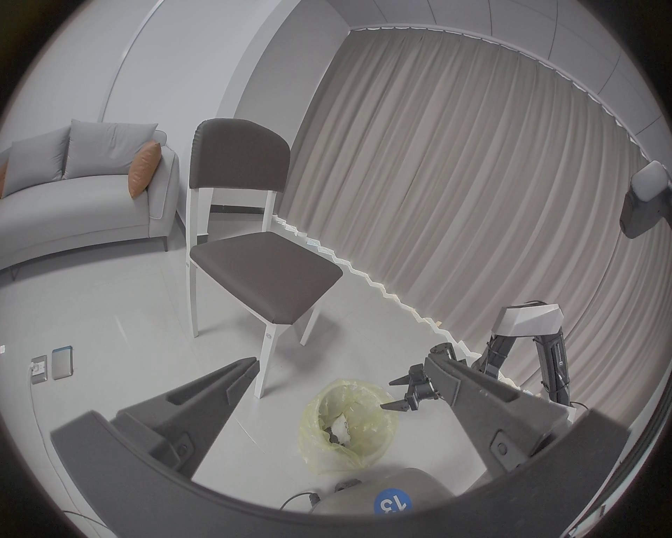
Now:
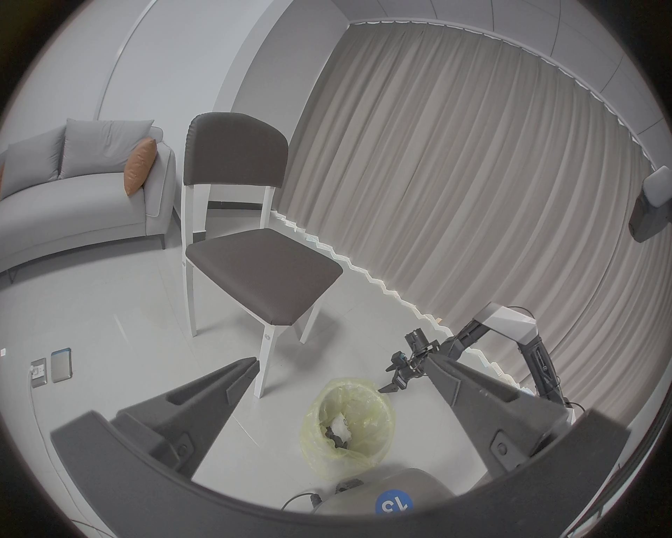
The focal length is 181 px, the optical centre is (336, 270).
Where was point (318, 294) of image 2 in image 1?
[318, 294]
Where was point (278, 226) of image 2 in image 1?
[280, 230]
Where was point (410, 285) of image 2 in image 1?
[410, 289]
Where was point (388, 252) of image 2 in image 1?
[388, 255]
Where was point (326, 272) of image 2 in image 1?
[327, 273]
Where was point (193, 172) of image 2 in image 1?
[198, 176]
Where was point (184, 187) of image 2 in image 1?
[189, 190]
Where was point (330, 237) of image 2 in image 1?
[331, 241]
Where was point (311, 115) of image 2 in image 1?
[312, 121]
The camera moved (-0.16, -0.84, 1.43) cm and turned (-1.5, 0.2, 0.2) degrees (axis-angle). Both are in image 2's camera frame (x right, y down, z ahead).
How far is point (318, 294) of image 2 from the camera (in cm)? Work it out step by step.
Match in image 1: (318, 294)
Lens distortion: small
Corrected for the turn = (318, 294) rotated by (1.5, -0.2, -0.2) degrees = (317, 289)
Parallax in y = 289 - 294 = -5 px, too small to triangulate
Depth by eye ≈ 47.0 cm
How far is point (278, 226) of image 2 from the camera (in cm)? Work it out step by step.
Match in image 1: (280, 230)
Lens distortion: small
Corrected for the turn = (280, 230) rotated by (1.5, -0.2, -0.2) degrees = (279, 225)
Parallax in x = 279 - 278 = 1 px, too small to triangulate
Depth by eye ≈ 199.4 cm
